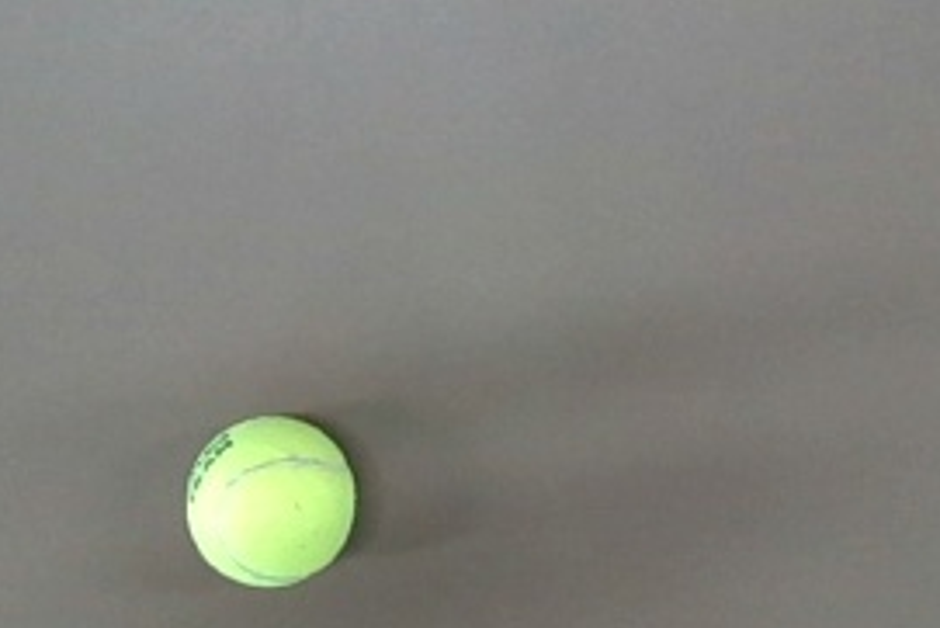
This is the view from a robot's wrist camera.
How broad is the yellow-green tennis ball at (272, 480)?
6.3 cm
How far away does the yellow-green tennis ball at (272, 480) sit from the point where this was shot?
50.3 cm
